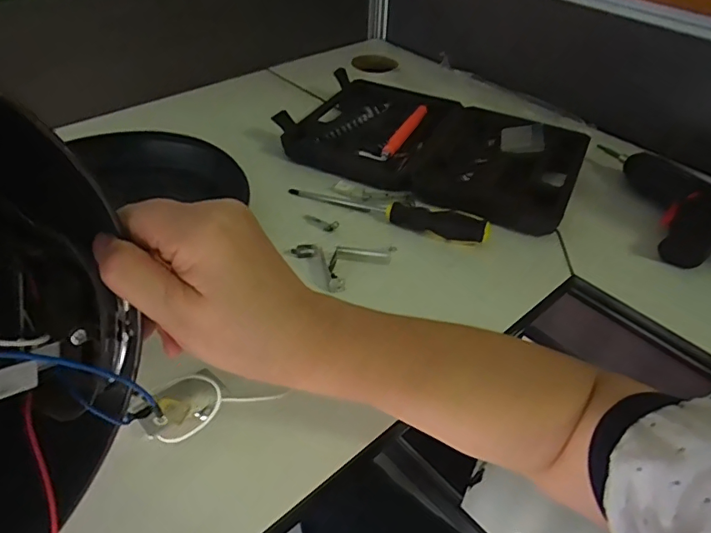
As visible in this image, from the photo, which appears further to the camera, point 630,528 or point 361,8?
point 361,8

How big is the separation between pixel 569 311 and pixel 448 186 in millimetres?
195

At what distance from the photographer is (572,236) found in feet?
1.869

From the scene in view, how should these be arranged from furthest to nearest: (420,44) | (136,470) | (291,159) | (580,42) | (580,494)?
(420,44), (580,42), (291,159), (136,470), (580,494)

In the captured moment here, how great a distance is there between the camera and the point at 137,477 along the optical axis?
1.129 ft

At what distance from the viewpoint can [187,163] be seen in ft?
1.841

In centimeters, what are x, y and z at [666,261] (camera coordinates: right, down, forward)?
(31.6, -0.6, 51.2)

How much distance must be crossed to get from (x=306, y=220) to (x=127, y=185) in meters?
0.203

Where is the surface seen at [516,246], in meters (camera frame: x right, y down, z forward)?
(0.162, -0.020, 0.511)

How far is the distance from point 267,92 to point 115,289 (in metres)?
0.707

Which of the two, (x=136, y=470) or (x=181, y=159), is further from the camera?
(x=181, y=159)

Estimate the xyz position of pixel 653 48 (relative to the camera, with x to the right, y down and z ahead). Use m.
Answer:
(0.375, -0.275, 0.636)

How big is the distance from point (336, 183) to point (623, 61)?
44.1 cm

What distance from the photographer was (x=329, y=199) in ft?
1.879

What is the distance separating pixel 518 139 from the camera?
0.643 meters

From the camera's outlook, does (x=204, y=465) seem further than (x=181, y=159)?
No

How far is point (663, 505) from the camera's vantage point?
23.2 cm

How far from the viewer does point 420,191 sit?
56.6cm

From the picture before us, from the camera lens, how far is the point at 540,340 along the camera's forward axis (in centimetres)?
61.1

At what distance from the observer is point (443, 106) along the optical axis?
2.261ft

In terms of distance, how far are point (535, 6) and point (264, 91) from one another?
1.414ft

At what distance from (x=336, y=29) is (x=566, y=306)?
0.711 metres

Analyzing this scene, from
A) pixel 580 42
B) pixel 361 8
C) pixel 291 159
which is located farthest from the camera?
pixel 361 8
